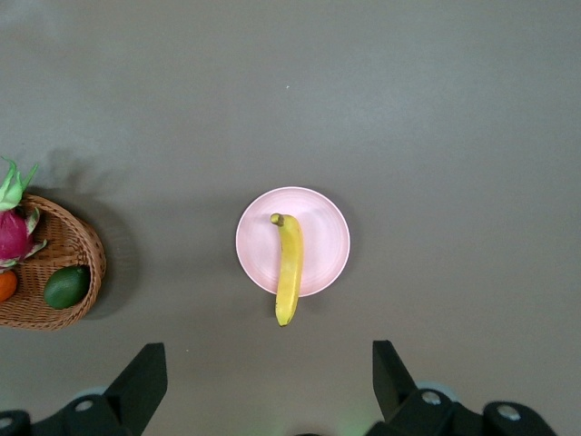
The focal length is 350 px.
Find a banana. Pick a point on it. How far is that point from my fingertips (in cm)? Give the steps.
Where the fingertips would meet: pixel (269, 347), depth: about 16.4 cm
Banana: pixel (289, 227), depth: about 56.0 cm
Forward = object depth - fingertip depth = 56.0 - 16.4 = 39.6 cm
Right of the fingertips: about 0.5 cm
Down from the fingertips: about -4.7 cm
Total distance = sqrt(forward^2 + right^2 + down^2) = sqrt(39.6^2 + 0.5^2 + (-4.7)^2) = 39.9 cm
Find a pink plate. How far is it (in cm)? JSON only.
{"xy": [323, 224], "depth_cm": 60.9}
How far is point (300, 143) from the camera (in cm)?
59.3
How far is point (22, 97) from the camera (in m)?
0.606
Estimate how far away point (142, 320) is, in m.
0.675
